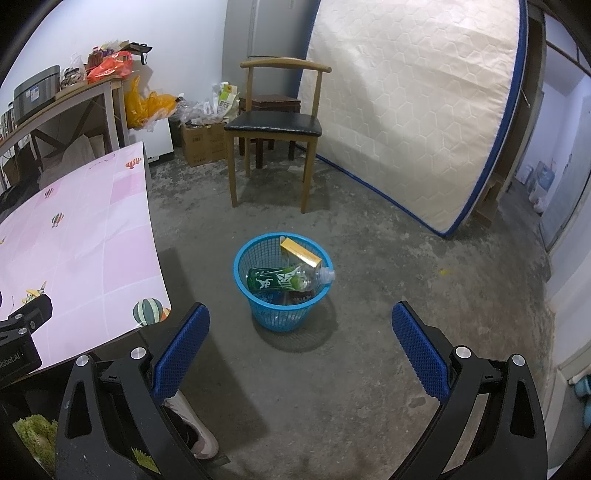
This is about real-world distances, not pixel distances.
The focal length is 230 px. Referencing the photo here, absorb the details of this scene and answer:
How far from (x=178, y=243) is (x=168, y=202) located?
34.7 cm

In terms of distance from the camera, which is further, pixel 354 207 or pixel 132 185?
pixel 354 207

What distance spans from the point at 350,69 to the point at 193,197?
121.2cm

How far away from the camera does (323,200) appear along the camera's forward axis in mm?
1178

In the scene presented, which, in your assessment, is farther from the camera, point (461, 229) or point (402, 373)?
point (461, 229)

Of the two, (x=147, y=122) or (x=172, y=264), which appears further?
(x=147, y=122)

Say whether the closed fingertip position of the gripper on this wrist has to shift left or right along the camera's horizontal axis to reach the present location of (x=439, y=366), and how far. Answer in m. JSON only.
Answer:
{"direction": "right", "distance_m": 0.047}

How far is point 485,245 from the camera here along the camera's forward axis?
3.558ft

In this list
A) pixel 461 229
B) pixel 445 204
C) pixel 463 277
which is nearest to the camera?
pixel 463 277

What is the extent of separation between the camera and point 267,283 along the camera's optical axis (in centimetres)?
53.5

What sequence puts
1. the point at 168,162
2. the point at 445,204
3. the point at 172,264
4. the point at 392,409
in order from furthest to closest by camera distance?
the point at 168,162
the point at 445,204
the point at 172,264
the point at 392,409

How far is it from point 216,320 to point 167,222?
571mm

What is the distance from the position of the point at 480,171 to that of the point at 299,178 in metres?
1.013

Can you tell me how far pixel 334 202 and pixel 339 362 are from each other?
0.810m

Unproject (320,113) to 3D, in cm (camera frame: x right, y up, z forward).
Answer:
(12.7, 90.1, 141.3)

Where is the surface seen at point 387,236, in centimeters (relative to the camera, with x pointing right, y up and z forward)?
(40.3, 2.5, 101.9)

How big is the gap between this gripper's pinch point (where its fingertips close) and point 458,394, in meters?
0.097

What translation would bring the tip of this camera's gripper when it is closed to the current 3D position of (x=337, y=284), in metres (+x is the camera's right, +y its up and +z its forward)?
(0.124, -0.115, 0.656)

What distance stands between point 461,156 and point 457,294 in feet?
2.126

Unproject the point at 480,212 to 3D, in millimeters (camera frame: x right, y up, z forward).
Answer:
(1289, 212, 1261)

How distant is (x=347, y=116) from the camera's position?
49.59 inches

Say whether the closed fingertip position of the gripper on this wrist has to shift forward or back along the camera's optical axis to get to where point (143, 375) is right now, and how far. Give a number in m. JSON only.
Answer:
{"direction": "back", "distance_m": 0.077}

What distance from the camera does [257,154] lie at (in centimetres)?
132.4

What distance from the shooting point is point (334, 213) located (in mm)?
1100

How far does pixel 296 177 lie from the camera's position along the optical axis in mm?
1330

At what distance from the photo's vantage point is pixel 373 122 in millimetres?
1146

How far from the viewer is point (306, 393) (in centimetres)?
50.5
